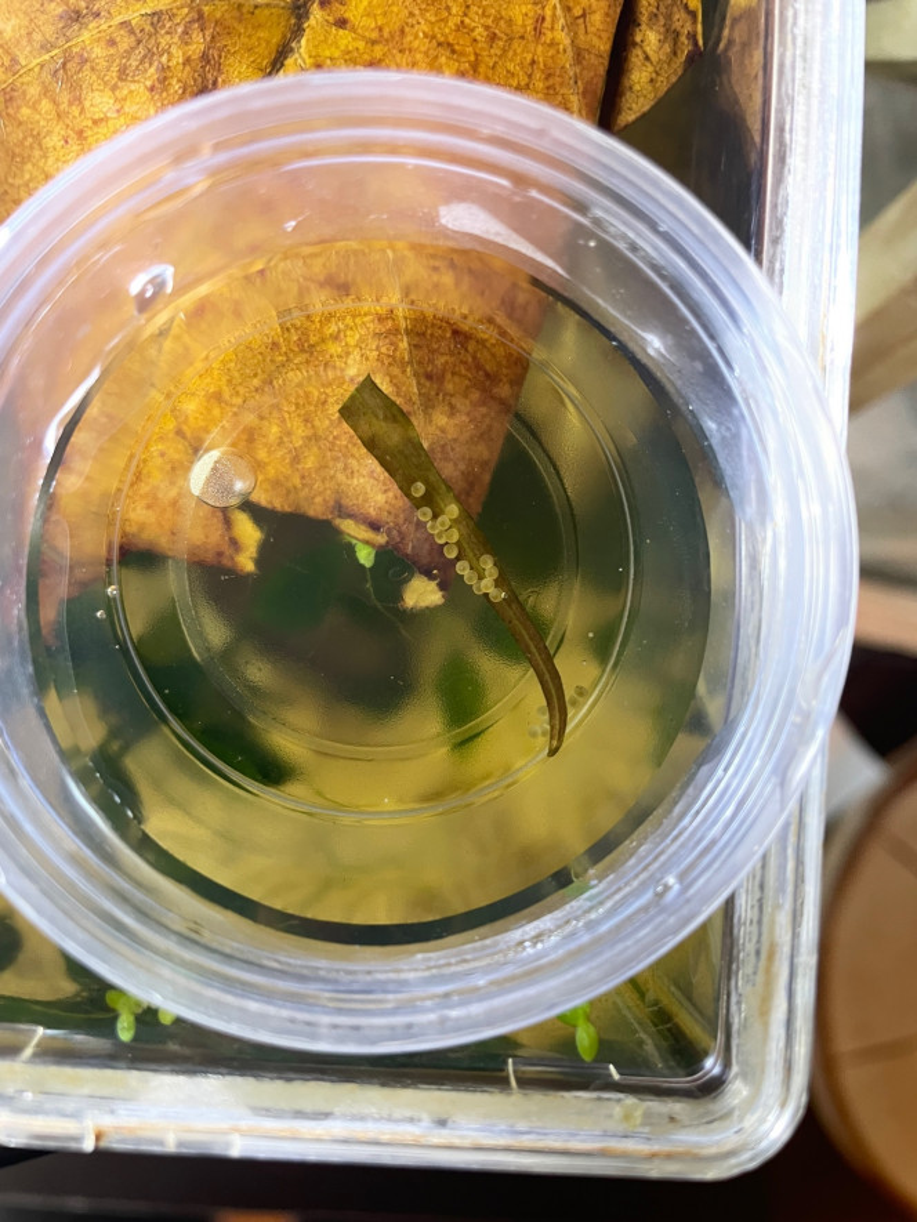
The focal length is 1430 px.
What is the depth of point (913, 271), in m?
0.12
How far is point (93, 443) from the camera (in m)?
0.11
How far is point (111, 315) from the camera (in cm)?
10.8
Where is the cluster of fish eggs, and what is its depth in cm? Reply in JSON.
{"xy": [450, 548], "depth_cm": 11.3}
